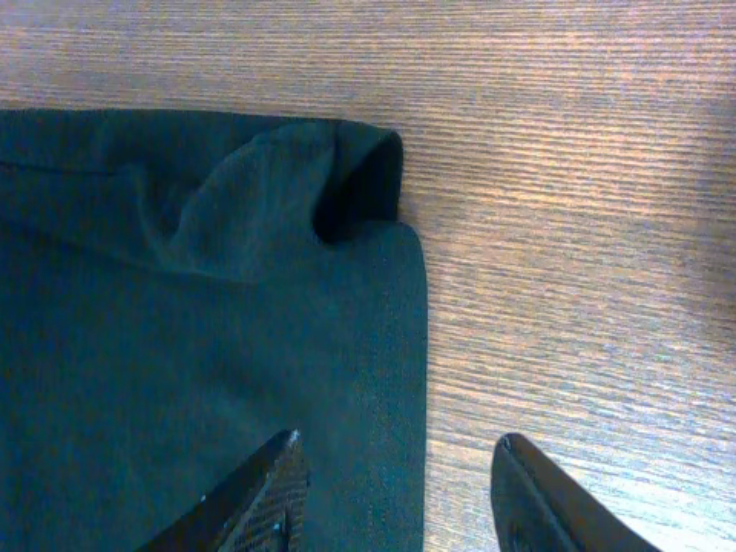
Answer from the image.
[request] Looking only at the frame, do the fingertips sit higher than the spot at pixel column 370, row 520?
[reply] Yes.
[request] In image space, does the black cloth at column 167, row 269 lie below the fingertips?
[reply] No.
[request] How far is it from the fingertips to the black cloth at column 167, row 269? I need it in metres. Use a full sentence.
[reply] The distance separating the black cloth at column 167, row 269 from the fingertips is 0.156 meters.
